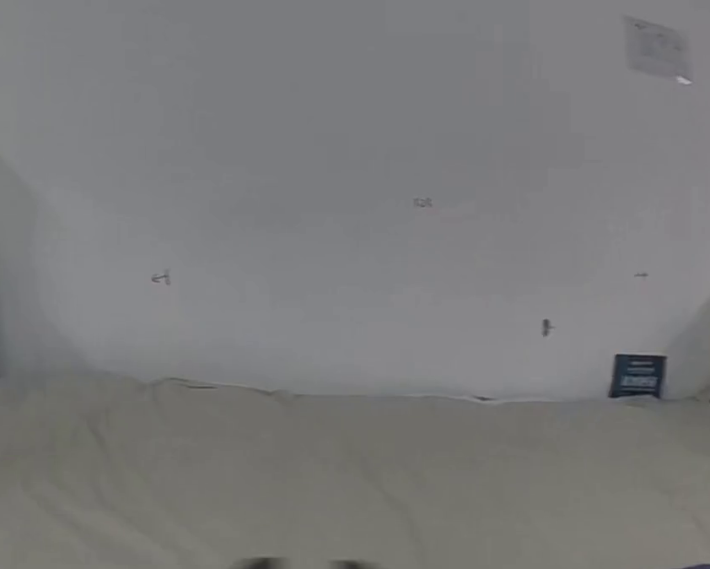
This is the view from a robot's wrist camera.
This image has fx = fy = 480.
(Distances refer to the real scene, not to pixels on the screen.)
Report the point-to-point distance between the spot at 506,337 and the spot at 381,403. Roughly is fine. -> About 369 millimeters, straight-line.
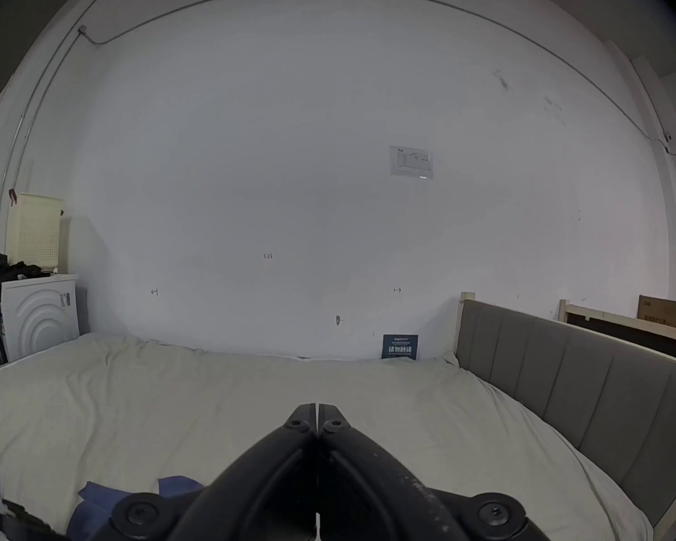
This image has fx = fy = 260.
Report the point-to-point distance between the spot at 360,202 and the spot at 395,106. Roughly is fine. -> About 595 millimeters, straight-line.
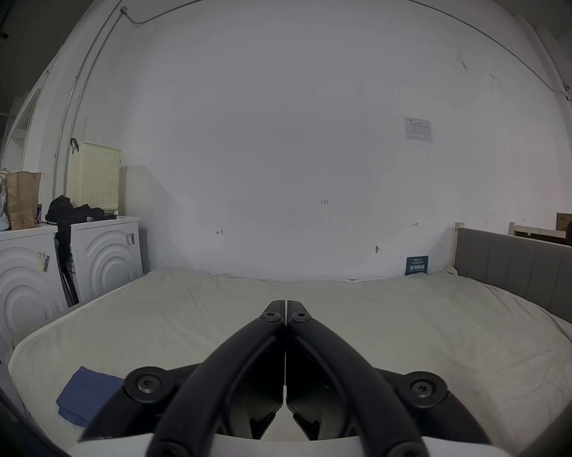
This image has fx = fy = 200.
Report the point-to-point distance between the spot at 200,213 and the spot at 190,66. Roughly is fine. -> About 1173 millimeters, straight-line.
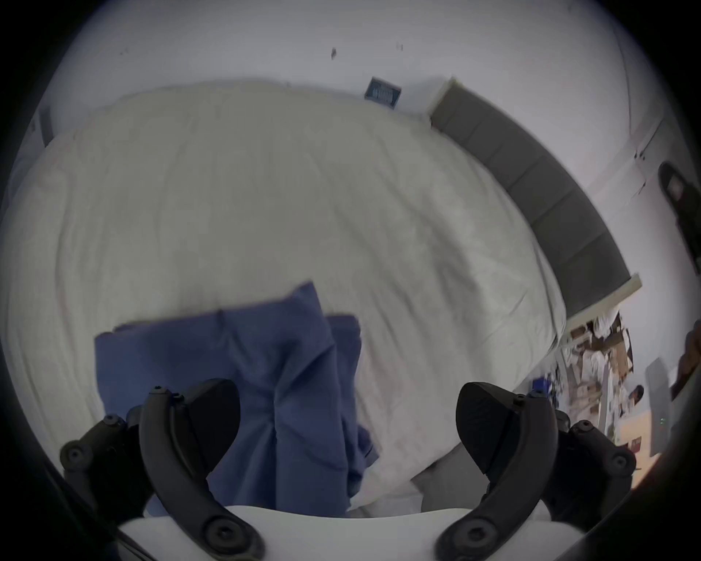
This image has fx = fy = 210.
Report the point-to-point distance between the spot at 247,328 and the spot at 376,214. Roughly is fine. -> About 230 millimeters, straight-line.
